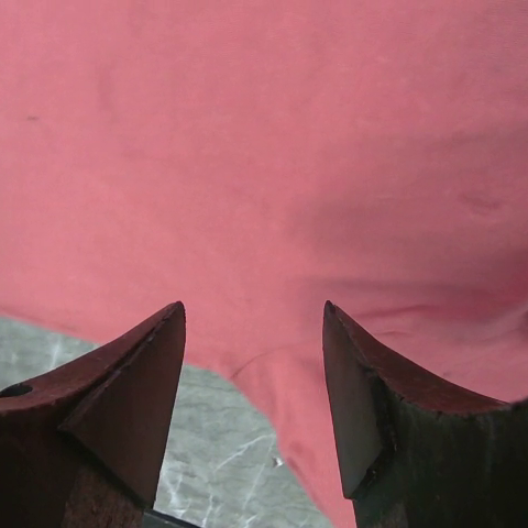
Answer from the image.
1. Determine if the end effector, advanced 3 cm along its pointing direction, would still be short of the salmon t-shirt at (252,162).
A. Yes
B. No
A
